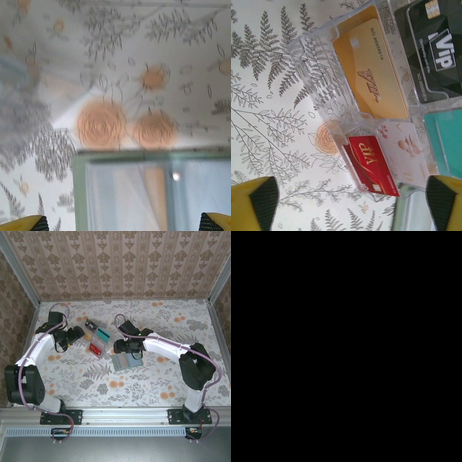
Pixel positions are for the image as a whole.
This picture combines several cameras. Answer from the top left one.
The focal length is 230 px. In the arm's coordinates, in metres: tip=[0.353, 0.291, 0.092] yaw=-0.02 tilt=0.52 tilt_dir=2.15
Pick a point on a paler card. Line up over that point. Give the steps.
Paler card: pixel (122, 218)
Where the gripper would land: (155, 184)
Error right in the image ≈ -0.025 m
Error up in the image ≈ -0.029 m
Image right, in the arm's axes = (cos(yaw), sin(yaw)) = (cos(-0.02), sin(-0.02)) = (1.000, -0.020)
Image up, in the arm's axes = (-sin(yaw), cos(yaw)) = (0.020, 1.000)
Move = error right · image right + error up · image up = -0.025 · (1.000, -0.020) + (-0.029) · (0.020, 1.000) = (-0.026, -0.029) m
New position = tip + move = (0.353, 0.291) + (-0.026, -0.029) = (0.327, 0.262) m
Length of the move = √((-0.026)² + (-0.029)²) = 0.039 m
Lined up before moving (within 0.02 m)? 0.039 ≥ 0.02, so no
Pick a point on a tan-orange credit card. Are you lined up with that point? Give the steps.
Tan-orange credit card: pixel (158, 208)
Where the gripper would land: (155, 184)
Error right in the image ≈ 0.002 m
Error up in the image ≈ -0.018 m
Image right, in the arm's axes = (cos(yaw), sin(yaw)) = (cos(-0.02), sin(-0.02)) = (1.000, -0.020)
Image up, in the arm's axes = (-sin(yaw), cos(yaw)) = (0.020, 1.000)
Move = error right · image right + error up · image up = 0.002 · (1.000, -0.020) + (-0.018) · (0.020, 1.000) = (0.002, -0.018) m
New position = tip + move = (0.353, 0.291) + (0.002, -0.018) = (0.355, 0.273) m
Length of the move = √(0.002² + (-0.018)²) = 0.018 m
Lined up (within 0.02 m)? 0.018 < 0.02, so yes
